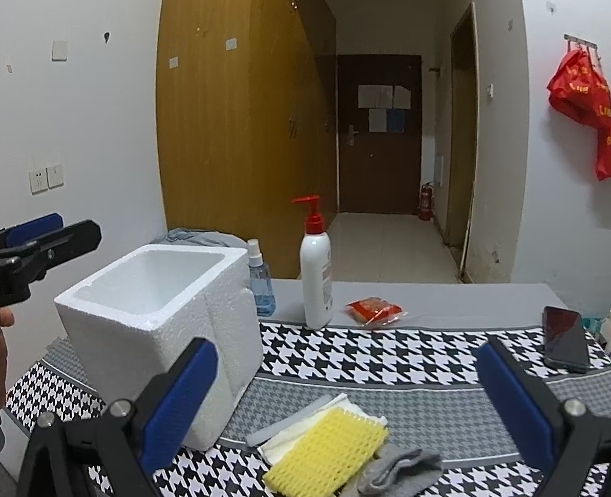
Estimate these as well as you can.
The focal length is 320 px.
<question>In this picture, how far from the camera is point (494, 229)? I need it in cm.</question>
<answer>148.5</answer>
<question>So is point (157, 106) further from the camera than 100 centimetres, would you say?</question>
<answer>Yes.</answer>
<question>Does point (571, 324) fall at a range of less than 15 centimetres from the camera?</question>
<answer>No.</answer>
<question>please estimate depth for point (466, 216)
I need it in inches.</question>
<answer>101.6</answer>
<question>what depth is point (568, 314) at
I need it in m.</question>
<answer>0.390</answer>
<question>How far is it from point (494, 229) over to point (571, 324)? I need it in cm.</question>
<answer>129.1</answer>
